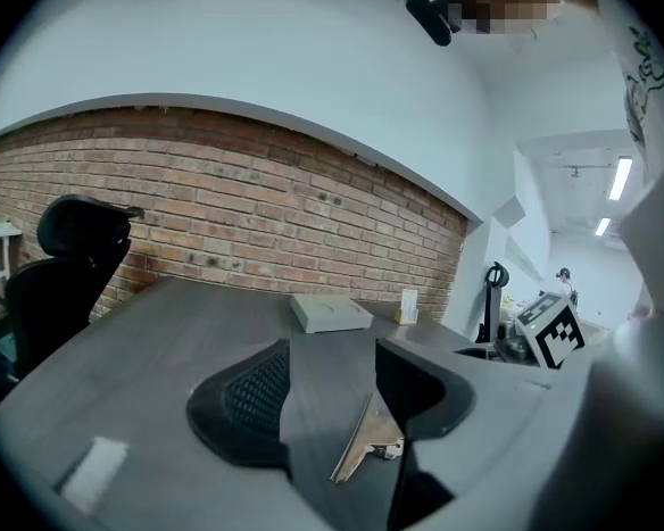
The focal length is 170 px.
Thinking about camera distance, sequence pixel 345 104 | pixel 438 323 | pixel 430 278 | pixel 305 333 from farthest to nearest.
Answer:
pixel 430 278
pixel 438 323
pixel 345 104
pixel 305 333

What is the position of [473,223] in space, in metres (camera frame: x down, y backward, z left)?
(-0.305, -1.040, -1.046)

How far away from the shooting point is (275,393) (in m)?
0.069

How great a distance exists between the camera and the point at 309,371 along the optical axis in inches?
12.69

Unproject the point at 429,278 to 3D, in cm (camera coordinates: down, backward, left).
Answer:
(8.4, -102.4, -62.6)

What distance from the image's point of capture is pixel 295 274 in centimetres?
71.7

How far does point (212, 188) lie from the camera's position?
534 mm

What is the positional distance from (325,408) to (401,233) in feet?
2.768

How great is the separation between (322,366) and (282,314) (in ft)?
0.806

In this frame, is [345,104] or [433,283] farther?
[433,283]

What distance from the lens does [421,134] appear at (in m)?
0.644

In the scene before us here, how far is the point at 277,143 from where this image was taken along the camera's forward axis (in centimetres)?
57.9

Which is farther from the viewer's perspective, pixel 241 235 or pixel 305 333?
pixel 241 235

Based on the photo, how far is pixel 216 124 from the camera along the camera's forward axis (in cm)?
47.6

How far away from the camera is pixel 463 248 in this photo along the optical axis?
1.108 meters

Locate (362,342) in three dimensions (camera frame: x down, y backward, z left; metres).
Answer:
(0.224, -0.472, -0.087)

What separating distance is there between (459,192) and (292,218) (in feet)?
3.063

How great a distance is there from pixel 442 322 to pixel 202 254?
1575 mm

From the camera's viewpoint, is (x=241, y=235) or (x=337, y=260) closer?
(x=241, y=235)

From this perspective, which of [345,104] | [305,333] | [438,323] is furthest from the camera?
[438,323]

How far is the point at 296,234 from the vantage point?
68.5 centimetres

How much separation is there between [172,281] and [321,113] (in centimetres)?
81.7

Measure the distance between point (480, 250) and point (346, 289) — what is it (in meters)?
1.006
